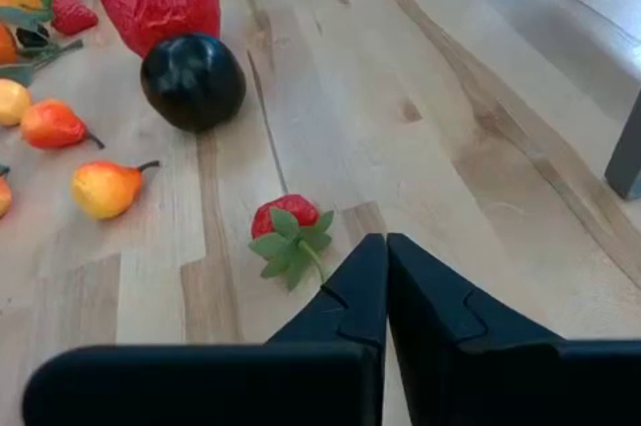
- Would it be correct to say the red fruit at pixel (75, 18) sits farther from the lens than the strawberry at pixel (290, 225)?
- yes
- If the image is given a quarter turn clockwise, would the strawberry at pixel (290, 225) end up below or above the red fruit at pixel (75, 18)?
- below
- In a camera coordinate system whose z axis points into the scene, would the red fruit at pixel (75, 18) sit at a lower z than the strawberry at pixel (290, 225)?
- no
- Would swinging the camera right bring the red fruit at pixel (75, 18) closer to the middle of the image?
- no
- If the picture were mirrored top-to-bottom, would the red fruit at pixel (75, 18) then sit nearer the top edge than the strawberry at pixel (290, 225)?
- no
